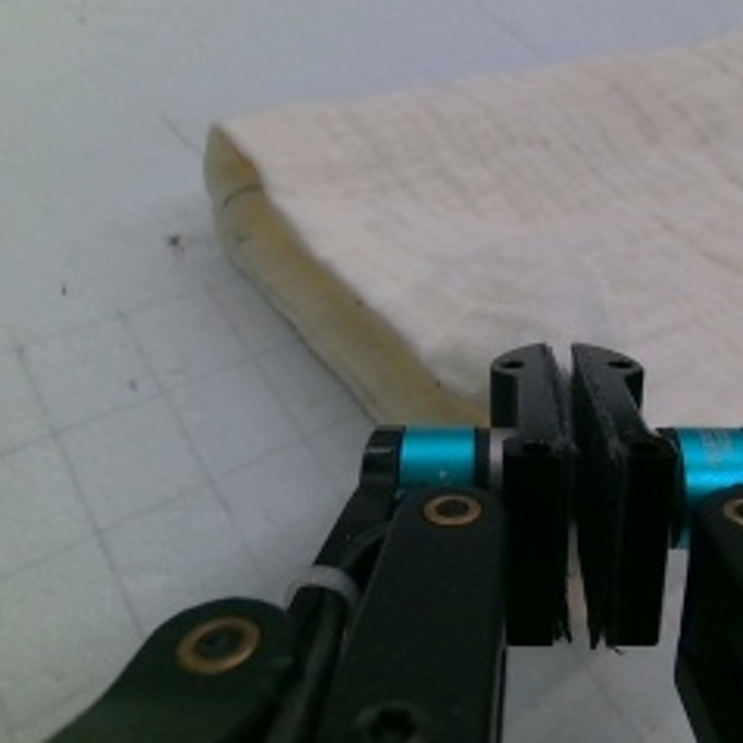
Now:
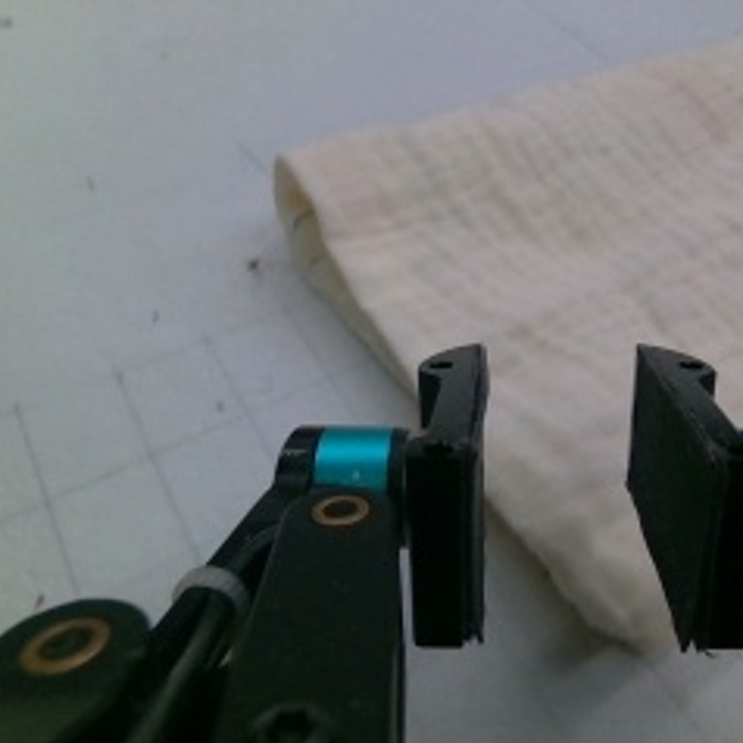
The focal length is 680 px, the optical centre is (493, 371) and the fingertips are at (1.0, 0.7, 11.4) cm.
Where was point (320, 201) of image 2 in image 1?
[265, 166]
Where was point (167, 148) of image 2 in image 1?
[81, 115]
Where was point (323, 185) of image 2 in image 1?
[267, 150]
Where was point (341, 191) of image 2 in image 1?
[287, 157]
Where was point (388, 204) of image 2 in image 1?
[335, 174]
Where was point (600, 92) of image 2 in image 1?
[542, 85]
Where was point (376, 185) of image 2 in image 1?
[321, 155]
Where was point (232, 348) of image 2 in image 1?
[148, 324]
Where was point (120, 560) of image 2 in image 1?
[13, 544]
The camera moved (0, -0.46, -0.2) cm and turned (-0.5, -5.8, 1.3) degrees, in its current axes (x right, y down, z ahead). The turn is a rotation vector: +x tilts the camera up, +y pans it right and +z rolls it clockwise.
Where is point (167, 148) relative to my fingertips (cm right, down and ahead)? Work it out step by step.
In image 1: (81, 115)
Lens distortion: small
With the camera's turn undone = (81, 115) rotated by (0.5, 5.8, -1.3) degrees = (164, 130)
Parallax in y = 130 − 148 = -18 px
Pixels from centre = 130 − 371 = -241 px
Depth = (focal length × move down − pixels from centre × move ahead) ÷ parallax = (680 × (-0.46) − (-241) × (-0.2)) ÷ (-18) = (-312.8 − 48.2) ÷ (-18) = -361 ÷ (-18) = 20.1 cm
Right of the camera = (x − centre x) × depth ÷ focal length = (167 − 493) × 20.1 ÷ 680 = -9.6 cm
Down from the camera = (y − centre y) × depth ÷ focal length = (148 − 371) × 20.1 ÷ 680 = -6.6 cm
Offset = (right, down, depth) − fingertips = (-9.6, -6.6, 20.1) − (1.0, 0.7, 11.4) = (-10.6, -7.3, 8.7) cm
Between the fingers? no
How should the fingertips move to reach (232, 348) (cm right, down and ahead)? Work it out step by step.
In image 1: (148, 324)
Lens distortion: small
With the camera's turn undone = (148, 324) rotated by (0.5, 5.8, -1.3) degrees = (229, 327)
Parallax in y = 327 − 348 = -21 px
Pixels from centre = 327 − 371 = -44 px
Depth = (focal length × move down − pixels from centre × move ahead) ÷ parallax = (680 × (-0.46) − (-44) × (-0.2)) ÷ (-21) = (-312.8 − 8.8) ÷ (-21) = -321.6 ÷ (-21) = 15.3 cm
Right of the camera = (x − centre x) × depth ÷ focal length = (232 − 493) × 15.3 ÷ 680 = -5.9 cm
Down from the camera = (y − centre y) × depth ÷ focal length = (348 − 371) × 15.3 ÷ 680 = -0.5 cm
Offset = (right, down, depth) − fingertips = (-5.9, -0.5, 15.3) − (1.0, 0.7, 11.4) = (-6.9, -1.2, 3.9) cm
Between the fingers? no
